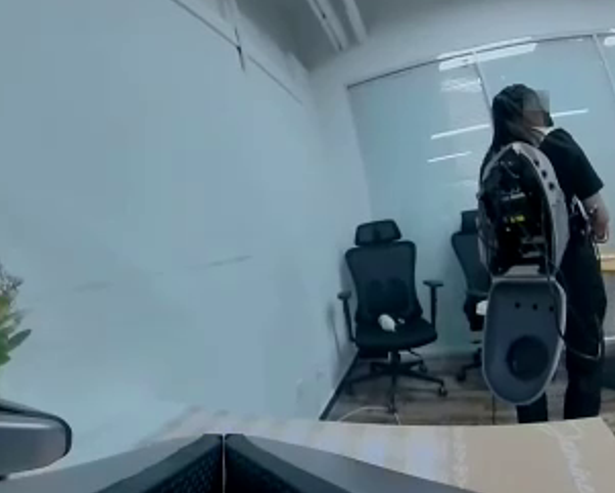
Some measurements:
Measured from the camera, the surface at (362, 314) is 1.96 metres away.
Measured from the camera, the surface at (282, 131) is 1.63 metres away.
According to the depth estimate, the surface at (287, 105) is 1.76 metres from the camera.
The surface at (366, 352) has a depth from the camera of 2.19 metres.
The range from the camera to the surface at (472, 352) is 1.97 metres.
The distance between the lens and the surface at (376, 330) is 1.80 metres.
